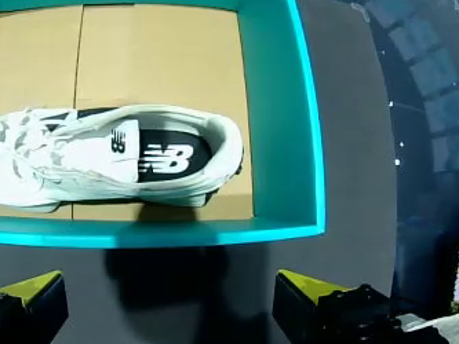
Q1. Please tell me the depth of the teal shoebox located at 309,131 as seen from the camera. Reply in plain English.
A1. Estimated at 23.4cm.

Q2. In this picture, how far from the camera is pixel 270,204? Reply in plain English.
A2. Roughly 30.6cm from the viewpoint.

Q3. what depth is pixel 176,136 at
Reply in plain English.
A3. It's roughly 28.6cm from the lens.

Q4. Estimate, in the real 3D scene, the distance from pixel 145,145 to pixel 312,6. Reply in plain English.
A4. approx 37.7cm

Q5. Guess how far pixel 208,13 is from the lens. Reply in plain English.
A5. It's 35.9cm away.

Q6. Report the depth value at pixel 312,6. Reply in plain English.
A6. It's about 43.0cm away.

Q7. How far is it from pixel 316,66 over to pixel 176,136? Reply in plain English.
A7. 25.8cm

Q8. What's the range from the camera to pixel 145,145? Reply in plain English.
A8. I'd estimate 27.6cm.

